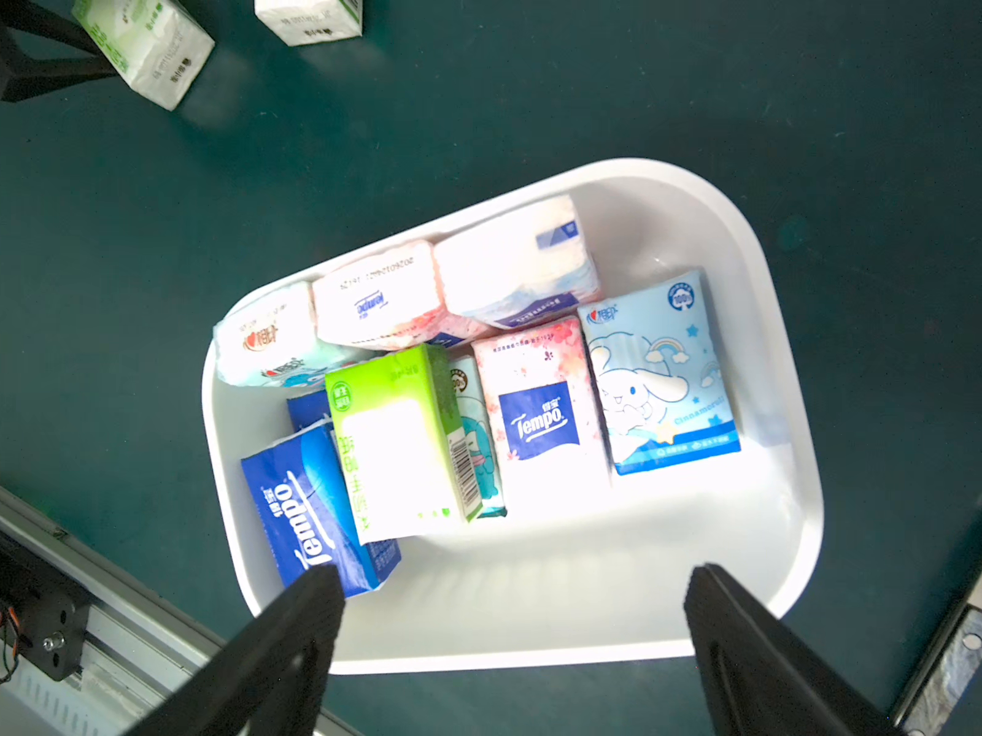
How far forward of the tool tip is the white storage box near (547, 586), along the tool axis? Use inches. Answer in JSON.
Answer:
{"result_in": 2.9}
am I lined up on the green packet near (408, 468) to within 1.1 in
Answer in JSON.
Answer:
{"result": false}
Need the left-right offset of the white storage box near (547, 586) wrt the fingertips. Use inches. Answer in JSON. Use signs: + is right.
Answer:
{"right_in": 0.8}
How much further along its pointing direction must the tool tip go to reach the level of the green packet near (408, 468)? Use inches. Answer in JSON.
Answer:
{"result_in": 3.0}
